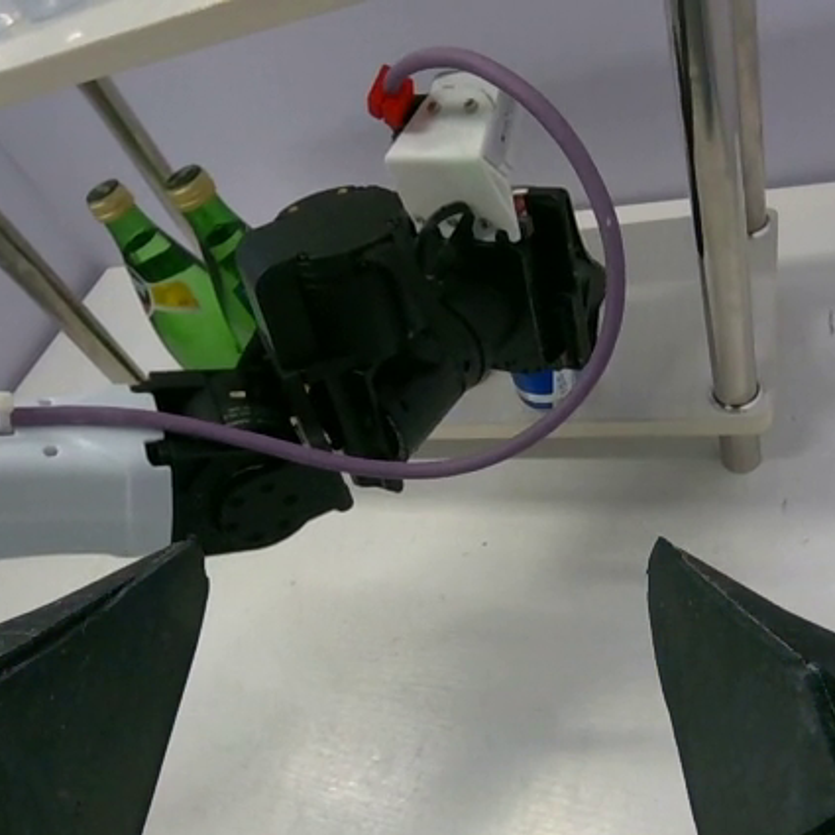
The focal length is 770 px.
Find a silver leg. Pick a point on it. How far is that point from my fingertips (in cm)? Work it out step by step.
Where the fingertips would meet: at (422, 564), depth ~ 14.9 cm
Silver leg: at (702, 34), depth ~ 29.5 cm
Ahead = object depth - fingertip depth = 29.5 - 14.9 = 14.6 cm
Right of the fingertips ~ 10.3 cm
Down from the fingertips ~ -18.6 cm
Distance = sqrt(ahead**2 + right**2 + down**2) = sqrt(14.6**2 + 10.3**2 + (-18.6)**2) = 25.8 cm
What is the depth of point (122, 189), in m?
0.50
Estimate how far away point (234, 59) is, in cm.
71.8
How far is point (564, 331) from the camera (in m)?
0.37
